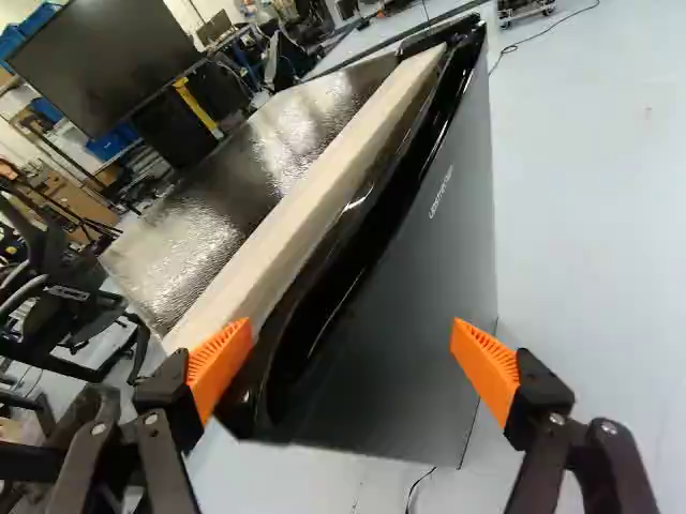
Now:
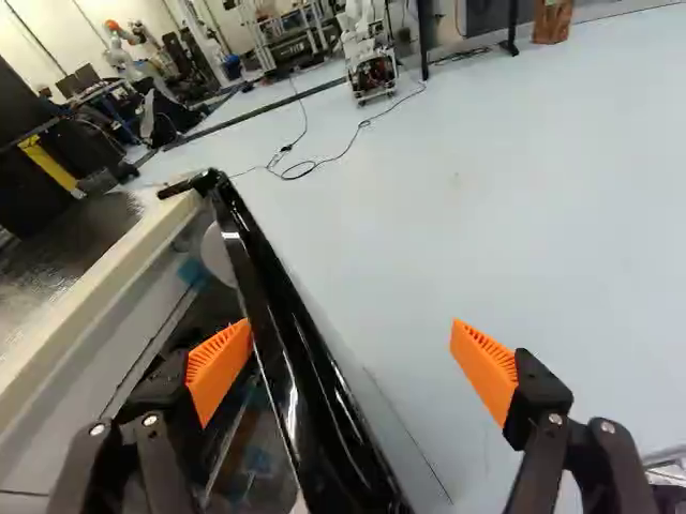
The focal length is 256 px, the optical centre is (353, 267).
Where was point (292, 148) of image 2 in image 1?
hidden
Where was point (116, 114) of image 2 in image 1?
[244, 60]
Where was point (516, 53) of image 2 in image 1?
out of view
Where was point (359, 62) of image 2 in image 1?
out of view
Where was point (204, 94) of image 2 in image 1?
[319, 37]
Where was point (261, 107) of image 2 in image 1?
[378, 43]
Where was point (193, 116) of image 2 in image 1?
[310, 59]
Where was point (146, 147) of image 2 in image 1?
[268, 93]
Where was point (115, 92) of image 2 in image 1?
[243, 38]
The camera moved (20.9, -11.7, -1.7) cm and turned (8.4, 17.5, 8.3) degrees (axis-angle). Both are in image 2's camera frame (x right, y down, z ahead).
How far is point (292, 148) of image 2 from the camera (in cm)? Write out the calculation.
In image 1: hidden, so can't triangulate
Depth by eye: about 267.1 cm
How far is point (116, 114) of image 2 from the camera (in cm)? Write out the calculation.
In image 1: (244, 60)
Lens distortion: too large to triangulate
Depth by eye: about 478.2 cm
